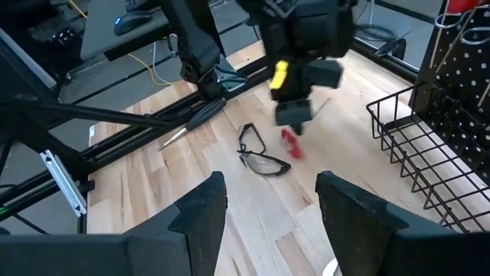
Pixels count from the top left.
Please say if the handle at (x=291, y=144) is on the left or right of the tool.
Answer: Right
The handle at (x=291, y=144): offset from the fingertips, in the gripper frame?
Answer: 7.1cm to the right, 12.7cm down and 35.9cm forward
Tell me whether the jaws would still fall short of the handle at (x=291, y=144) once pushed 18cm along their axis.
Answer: Yes
